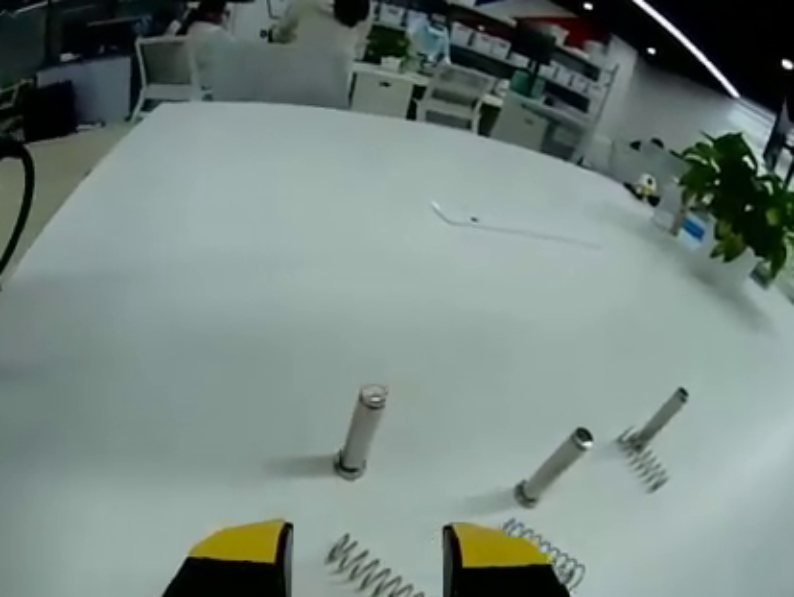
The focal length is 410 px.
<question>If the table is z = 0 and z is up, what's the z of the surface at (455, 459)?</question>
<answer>About 0.000 m.</answer>
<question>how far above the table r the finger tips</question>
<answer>About 0.065 m.</answer>
